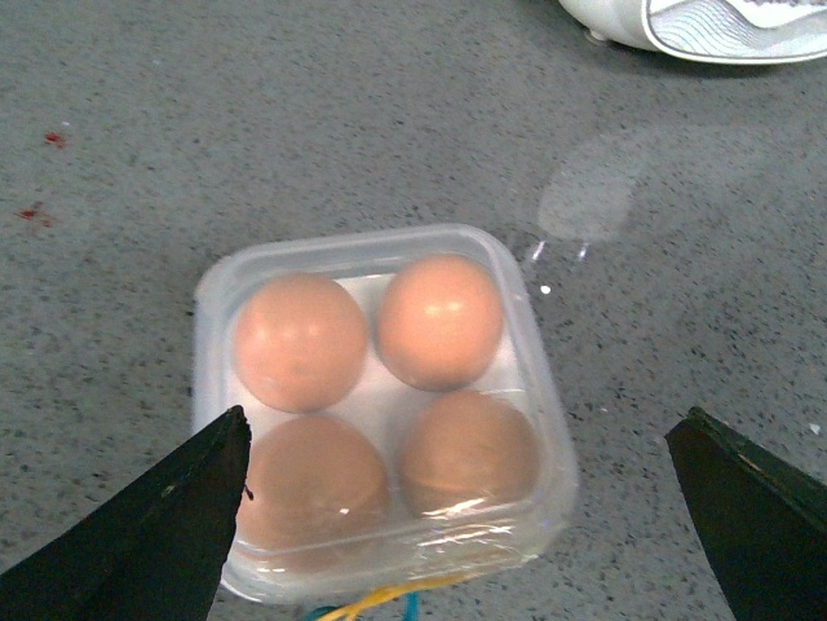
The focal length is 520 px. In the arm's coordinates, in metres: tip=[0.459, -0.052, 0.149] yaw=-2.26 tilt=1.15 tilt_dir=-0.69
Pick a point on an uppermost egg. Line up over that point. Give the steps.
Uppermost egg: pixel (441, 311)
Spot straight below the gripper: (440, 488)
Error right in the image ≈ 0.000 m
Error up in the image ≈ 0.048 m
Image right, in the arm's axes = (cos(yaw), sin(yaw)) = (cos(-2.26), sin(-2.26)) = (-0.636, -0.772)
Image up, in the arm's axes = (-sin(yaw), cos(yaw)) = (0.772, -0.636)
Move = error right × image right + error up × image up = 0.000 × (-0.636, -0.772) + 0.048 × (0.772, -0.636) = (0.037, -0.031) m
Goal = tip + move = (0.459, -0.052) + (0.037, -0.031) = (0.496, -0.083) m
Length of the move = √(0.037² + (-0.031)²) = 0.048 m
Lined up to begin with (within 0.02 m)? 0.048 ≥ 0.02, so no
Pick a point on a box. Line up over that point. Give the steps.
Box: pixel (489, 540)
Spot straight below the gripper: (440, 488)
Error right in the image ≈ 0.013 m
Error up in the image ≈ -0.010 m
Image right, in the arm's axes = (cos(yaw), sin(yaw)) = (cos(-2.26), sin(-2.26)) = (-0.636, -0.772)
Image up, in the arm's axes = (-sin(yaw), cos(yaw)) = (0.772, -0.636)
Move = error right × image right + error up × image up = 0.013 × (-0.636, -0.772) + (-0.010) × (0.772, -0.636) = (-0.016, -0.004) m
Goal = tip + move = (0.459, -0.052) + (-0.016, -0.004) = (0.443, -0.056) m
Length of the move = √((-0.016)² + (-0.004)²) = 0.016 m
Lined up to begin with (within 0.02 m)? 0.016 < 0.02, so yes
